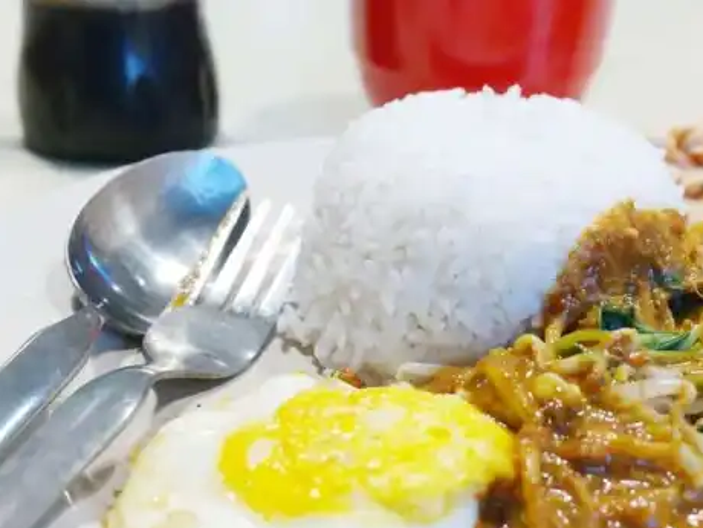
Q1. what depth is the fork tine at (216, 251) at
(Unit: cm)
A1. 47.7 cm

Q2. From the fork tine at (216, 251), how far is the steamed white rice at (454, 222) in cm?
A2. 6.9 cm

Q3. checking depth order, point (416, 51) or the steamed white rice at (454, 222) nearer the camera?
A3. the steamed white rice at (454, 222)

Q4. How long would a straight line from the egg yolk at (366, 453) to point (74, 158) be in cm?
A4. 25.1 cm

